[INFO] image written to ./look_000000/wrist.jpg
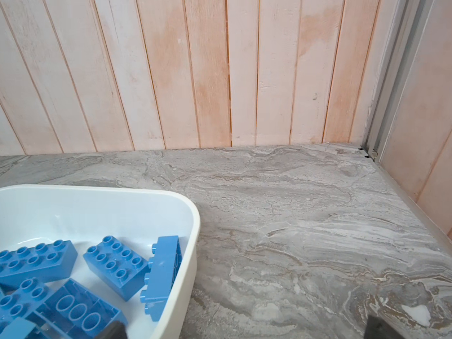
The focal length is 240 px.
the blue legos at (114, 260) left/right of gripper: left
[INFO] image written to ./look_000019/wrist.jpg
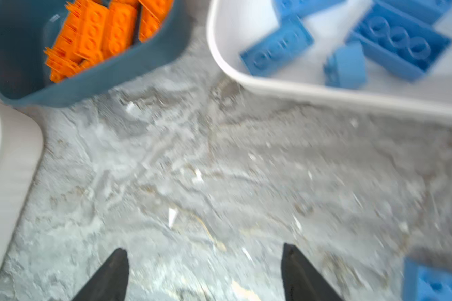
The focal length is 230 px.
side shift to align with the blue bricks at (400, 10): right 7 in
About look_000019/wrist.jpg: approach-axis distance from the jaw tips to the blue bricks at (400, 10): 6 in
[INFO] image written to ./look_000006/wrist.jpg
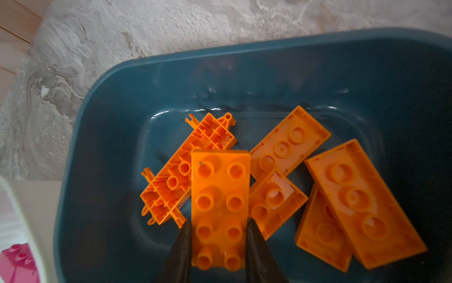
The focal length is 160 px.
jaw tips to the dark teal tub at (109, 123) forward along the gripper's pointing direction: 3 in
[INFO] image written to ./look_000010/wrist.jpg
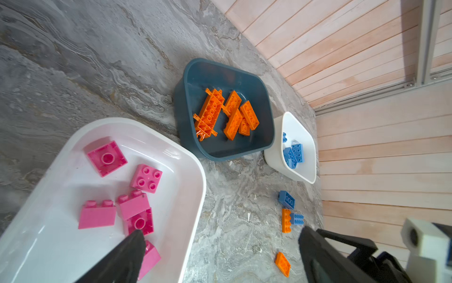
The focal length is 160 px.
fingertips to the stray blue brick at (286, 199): 17 in
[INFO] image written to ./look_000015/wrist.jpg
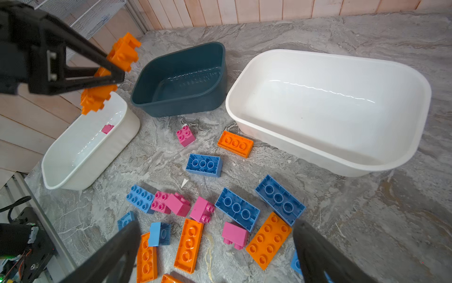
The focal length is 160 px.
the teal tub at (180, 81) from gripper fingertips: 17 in
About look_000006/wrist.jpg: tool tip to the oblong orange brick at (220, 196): 1 in
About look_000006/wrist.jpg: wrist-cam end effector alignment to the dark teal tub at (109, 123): left 4 in, up 1 in
